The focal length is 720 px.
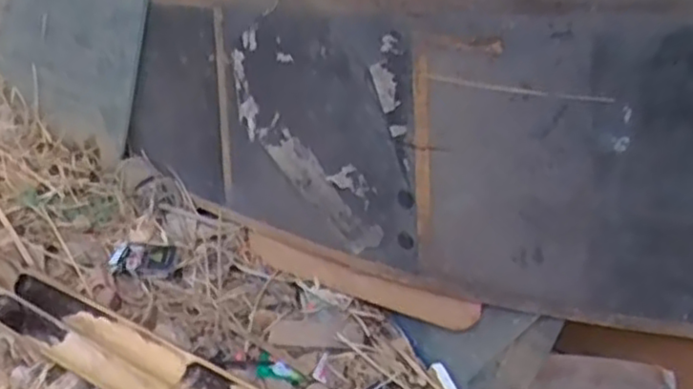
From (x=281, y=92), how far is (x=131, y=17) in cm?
47.1

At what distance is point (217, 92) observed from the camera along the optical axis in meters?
1.228

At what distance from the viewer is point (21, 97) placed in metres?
1.616

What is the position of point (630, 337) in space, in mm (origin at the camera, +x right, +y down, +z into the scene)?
(361, 182, 914)

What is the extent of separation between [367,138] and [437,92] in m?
0.139

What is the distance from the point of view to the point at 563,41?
767 mm

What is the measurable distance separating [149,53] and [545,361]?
2.971 feet

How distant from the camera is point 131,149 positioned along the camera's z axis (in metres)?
1.478

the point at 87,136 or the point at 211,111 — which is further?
the point at 87,136

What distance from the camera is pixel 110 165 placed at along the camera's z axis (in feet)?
4.851

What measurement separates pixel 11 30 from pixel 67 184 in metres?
0.476

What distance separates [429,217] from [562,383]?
278 millimetres

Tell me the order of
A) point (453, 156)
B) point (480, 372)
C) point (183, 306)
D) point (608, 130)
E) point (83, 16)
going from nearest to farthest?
point (608, 130) → point (453, 156) → point (480, 372) → point (183, 306) → point (83, 16)

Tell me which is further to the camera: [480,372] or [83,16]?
[83,16]

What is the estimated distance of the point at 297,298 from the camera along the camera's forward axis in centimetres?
114.6

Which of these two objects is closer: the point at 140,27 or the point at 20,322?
the point at 20,322

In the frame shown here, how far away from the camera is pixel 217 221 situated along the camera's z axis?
4.259ft

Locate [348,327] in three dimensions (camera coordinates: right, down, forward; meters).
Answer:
(0.004, 0.198, 1.070)

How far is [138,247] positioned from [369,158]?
478 mm

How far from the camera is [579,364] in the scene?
921 millimetres

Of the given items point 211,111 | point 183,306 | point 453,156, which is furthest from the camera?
point 211,111

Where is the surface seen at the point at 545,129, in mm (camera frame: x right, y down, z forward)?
(229, -75, 825)

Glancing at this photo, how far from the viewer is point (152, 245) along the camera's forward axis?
1.227m
